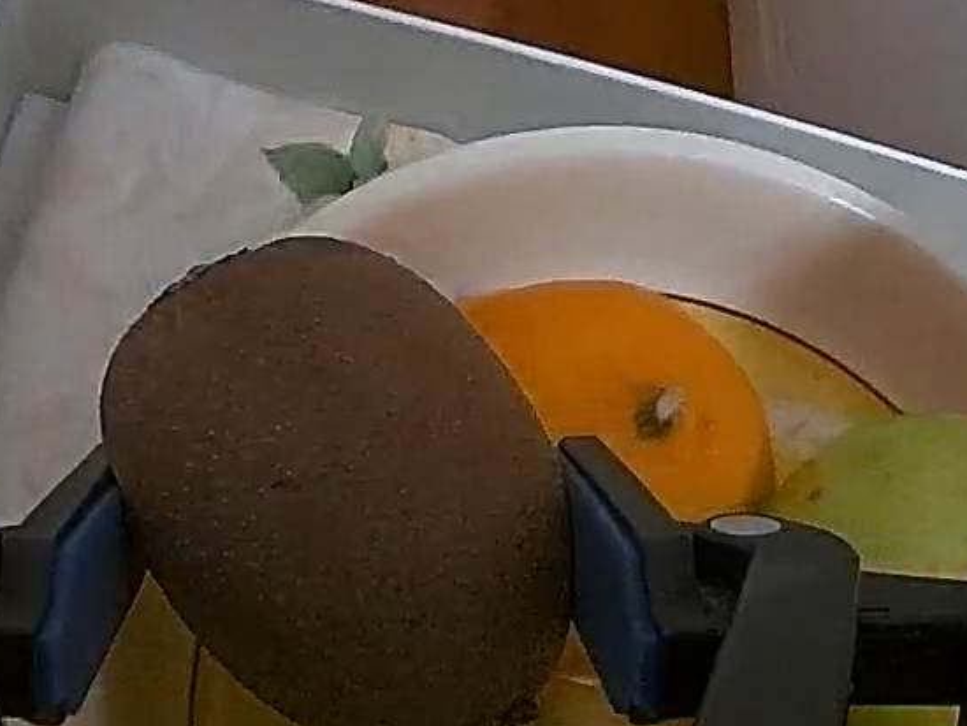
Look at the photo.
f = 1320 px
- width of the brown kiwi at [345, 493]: 4.4 cm
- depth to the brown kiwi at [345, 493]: 12.7 cm
